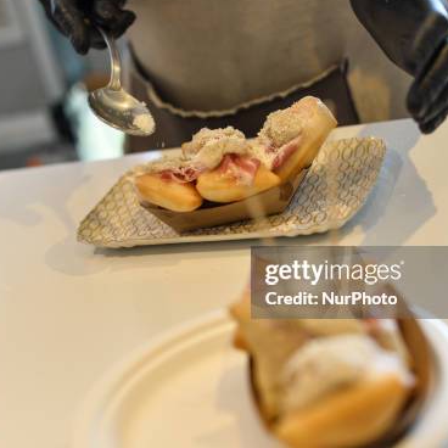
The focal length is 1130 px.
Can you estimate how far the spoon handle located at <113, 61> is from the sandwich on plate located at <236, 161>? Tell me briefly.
~0.212 m
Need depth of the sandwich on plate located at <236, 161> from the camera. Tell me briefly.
Maybe 0.968 m.
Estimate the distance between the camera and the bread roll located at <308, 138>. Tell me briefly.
It's roughly 0.980 m from the lens.
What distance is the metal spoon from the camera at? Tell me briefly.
I'd estimate 1.100 m.
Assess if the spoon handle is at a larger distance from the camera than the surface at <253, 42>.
No.
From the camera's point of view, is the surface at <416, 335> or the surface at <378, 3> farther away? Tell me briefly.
The surface at <378, 3> is the farther one.
